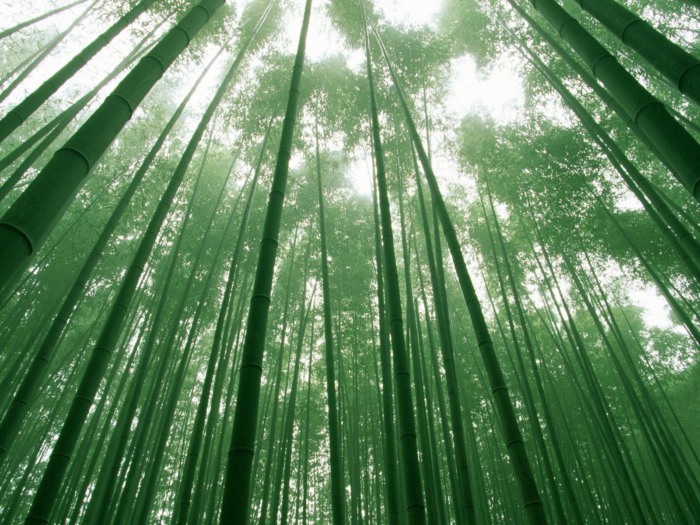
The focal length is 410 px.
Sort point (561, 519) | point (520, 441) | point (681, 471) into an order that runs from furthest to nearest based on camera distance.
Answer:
point (681, 471) → point (561, 519) → point (520, 441)

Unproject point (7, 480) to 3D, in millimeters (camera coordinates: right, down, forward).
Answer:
(-3133, 1996, 3904)

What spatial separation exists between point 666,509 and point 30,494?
30.9 feet

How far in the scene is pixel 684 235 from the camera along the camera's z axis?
88.5 inches

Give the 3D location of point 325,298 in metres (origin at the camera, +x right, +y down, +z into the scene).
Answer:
(-0.15, 0.22, 2.56)

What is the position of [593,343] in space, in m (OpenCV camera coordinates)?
(4.36, 1.45, 7.24)

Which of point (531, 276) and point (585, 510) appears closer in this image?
point (585, 510)

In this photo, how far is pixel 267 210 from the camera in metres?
1.30

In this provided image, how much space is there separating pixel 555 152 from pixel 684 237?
2972mm

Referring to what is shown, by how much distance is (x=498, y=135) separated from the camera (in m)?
5.25

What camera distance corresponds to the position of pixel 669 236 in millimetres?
2495

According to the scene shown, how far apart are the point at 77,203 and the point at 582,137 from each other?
247 inches

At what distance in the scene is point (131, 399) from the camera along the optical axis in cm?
243

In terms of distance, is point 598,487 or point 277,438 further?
point 277,438

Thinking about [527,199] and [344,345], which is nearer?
[527,199]

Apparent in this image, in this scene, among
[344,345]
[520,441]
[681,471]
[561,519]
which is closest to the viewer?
[520,441]

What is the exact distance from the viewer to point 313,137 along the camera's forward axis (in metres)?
5.25

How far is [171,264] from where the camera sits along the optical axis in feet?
10.4

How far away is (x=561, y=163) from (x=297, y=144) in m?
3.19

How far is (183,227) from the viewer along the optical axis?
342cm

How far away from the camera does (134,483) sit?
2572 millimetres

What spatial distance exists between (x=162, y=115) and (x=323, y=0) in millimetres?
2614

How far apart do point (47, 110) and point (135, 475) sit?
228 inches
